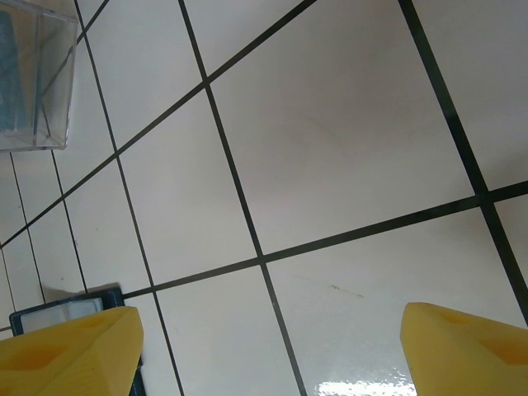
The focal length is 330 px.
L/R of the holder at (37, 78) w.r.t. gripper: left
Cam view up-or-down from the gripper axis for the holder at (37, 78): up
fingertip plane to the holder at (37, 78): 0.200 metres
